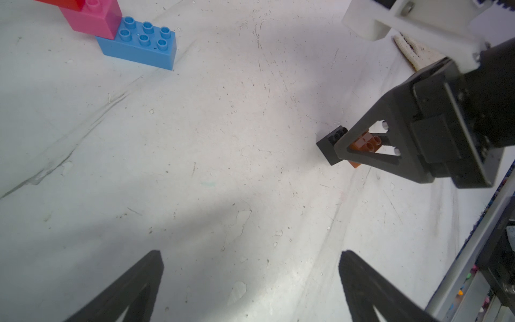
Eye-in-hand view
For alignment with the pink brick @ (x=97, y=20), how should the TCP move across and up or down in its own frame? -> 12.9 cm left, 11.6 cm up
What do the fingertips have to move, sideways, up/down and forward/back, to reach the blue brick @ (x=140, y=41)? -> 10.6 cm left, 10.3 cm up, 13.6 cm forward
fingertips to the pink brick @ (x=97, y=20), forward component along the gripper's axis only? -> around 12.0 cm
